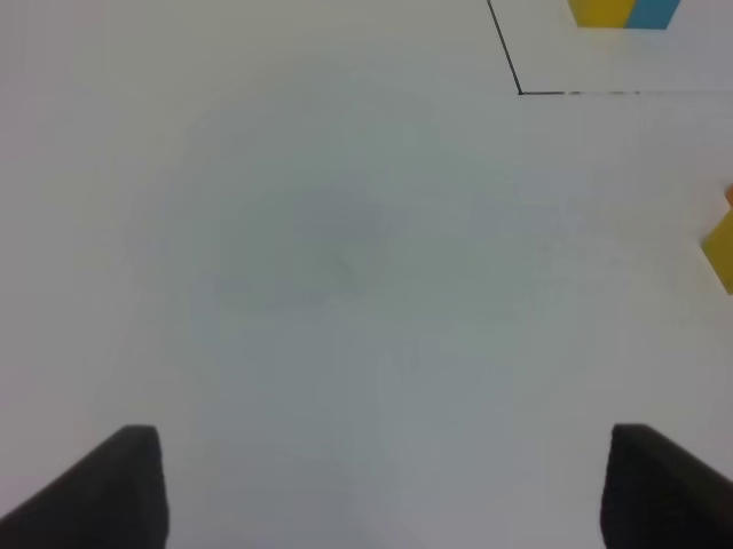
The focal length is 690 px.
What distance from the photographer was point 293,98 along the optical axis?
1.645 ft

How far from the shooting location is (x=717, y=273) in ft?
1.438

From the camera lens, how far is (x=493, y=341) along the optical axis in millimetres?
400

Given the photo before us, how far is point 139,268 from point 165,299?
27mm

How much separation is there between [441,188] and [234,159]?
139 mm

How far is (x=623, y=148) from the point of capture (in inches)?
19.49

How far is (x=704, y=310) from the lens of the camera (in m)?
0.422

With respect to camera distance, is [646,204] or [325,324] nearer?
[325,324]

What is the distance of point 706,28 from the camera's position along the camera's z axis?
0.579 m

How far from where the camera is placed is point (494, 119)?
1.651 ft

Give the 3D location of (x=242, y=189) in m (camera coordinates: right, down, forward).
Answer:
(-0.079, -0.053, 0.451)

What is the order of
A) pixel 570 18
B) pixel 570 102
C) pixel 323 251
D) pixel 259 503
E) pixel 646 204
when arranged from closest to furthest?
pixel 259 503
pixel 323 251
pixel 646 204
pixel 570 102
pixel 570 18

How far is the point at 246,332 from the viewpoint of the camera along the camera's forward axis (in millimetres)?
392

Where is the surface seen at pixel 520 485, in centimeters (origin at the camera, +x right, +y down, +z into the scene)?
(7.8, 10.8, 35.3)

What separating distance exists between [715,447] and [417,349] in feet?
0.541

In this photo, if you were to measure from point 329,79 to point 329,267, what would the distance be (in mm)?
168

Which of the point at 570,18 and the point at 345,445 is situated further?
the point at 570,18

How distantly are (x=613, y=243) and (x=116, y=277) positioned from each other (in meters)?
0.306

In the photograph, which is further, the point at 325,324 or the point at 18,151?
the point at 18,151

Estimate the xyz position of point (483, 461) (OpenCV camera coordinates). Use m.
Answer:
(0.061, 0.098, 0.359)

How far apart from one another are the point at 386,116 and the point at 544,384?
0.731 feet

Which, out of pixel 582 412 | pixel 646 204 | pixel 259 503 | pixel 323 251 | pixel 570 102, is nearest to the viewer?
pixel 259 503

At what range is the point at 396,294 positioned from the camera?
413 mm
